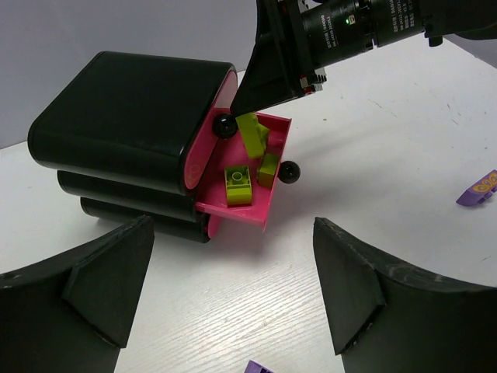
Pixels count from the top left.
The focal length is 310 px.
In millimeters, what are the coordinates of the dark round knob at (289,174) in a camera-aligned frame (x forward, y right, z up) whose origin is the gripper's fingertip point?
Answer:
(239, 65, 36)
